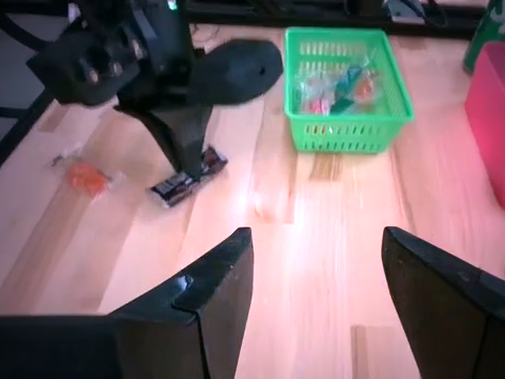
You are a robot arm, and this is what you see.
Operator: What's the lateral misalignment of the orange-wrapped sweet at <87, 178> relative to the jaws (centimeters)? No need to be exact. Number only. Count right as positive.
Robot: -20
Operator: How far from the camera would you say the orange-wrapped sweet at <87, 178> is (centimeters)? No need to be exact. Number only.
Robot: 31
